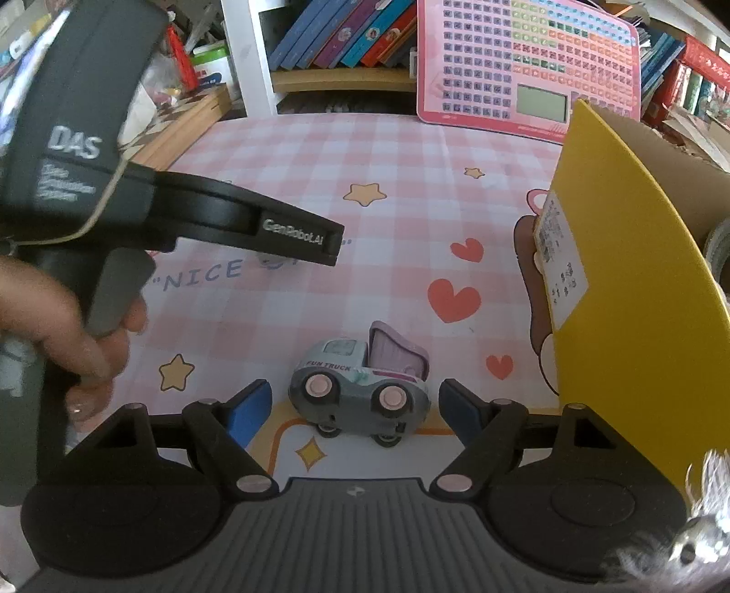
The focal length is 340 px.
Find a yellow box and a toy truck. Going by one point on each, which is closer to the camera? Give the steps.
Yellow box: pixel (639, 297), depth: about 9.9 cm
Toy truck: pixel (361, 388), depth: about 13.4 cm
Comparison: 9.9 < 13.4
Answer: yellow box
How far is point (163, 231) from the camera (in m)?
0.102
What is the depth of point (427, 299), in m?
0.211
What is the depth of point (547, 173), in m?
0.298
